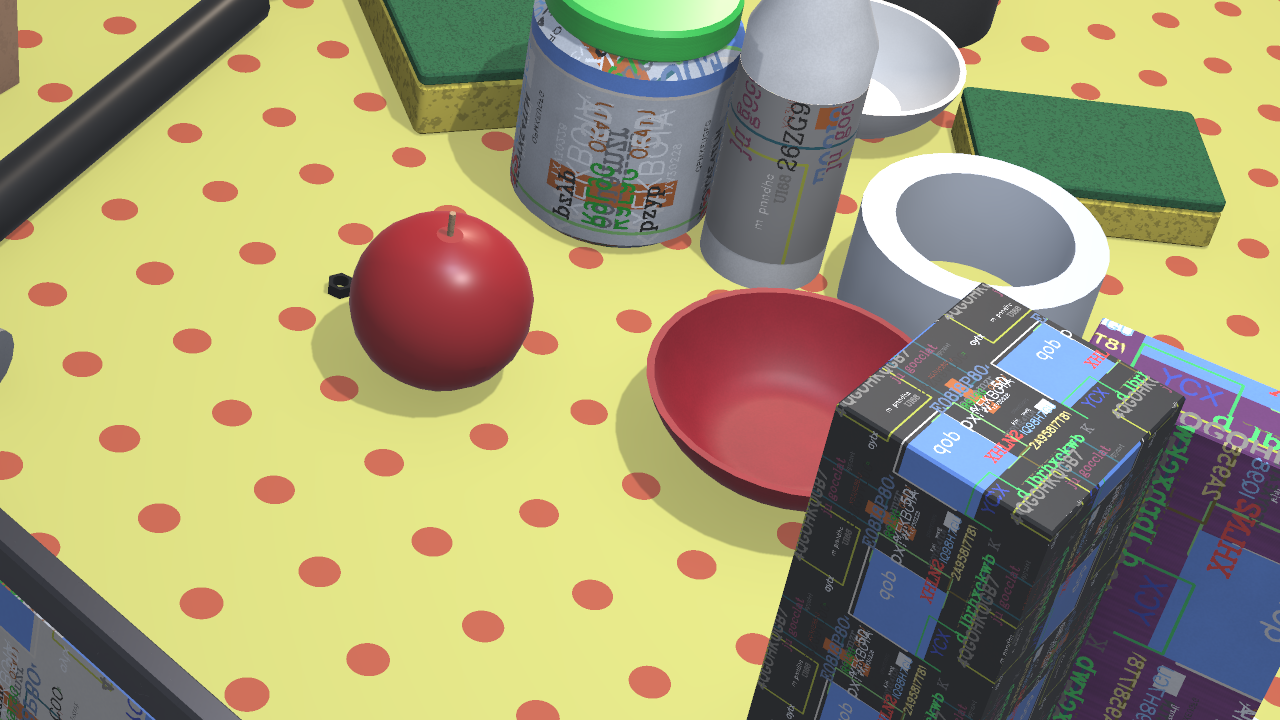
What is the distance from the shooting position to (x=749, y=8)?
111.9 cm

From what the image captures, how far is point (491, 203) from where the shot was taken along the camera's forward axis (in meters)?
0.96

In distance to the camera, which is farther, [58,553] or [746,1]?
[746,1]

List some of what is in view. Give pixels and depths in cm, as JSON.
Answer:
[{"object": "sponge", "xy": [1102, 159], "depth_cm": 101.6}]

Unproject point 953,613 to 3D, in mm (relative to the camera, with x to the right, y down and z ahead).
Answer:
(86, 70, 616)

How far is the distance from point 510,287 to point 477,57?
0.19 metres

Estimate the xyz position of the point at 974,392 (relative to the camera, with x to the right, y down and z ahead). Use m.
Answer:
(0.093, 0.009, 0.619)

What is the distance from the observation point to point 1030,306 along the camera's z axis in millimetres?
888

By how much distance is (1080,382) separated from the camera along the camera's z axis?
24.78 inches

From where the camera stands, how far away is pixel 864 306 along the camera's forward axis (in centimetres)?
92.0

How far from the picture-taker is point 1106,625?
0.71 metres

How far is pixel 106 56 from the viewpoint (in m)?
1.00

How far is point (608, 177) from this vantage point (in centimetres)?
92.3

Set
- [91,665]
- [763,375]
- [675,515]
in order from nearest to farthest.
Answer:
1. [91,665]
2. [675,515]
3. [763,375]

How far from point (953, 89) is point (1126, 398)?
16.89 inches

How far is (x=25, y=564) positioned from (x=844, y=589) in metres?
0.25

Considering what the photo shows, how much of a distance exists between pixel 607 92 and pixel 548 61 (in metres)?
0.03

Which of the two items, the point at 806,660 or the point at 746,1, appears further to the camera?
the point at 746,1
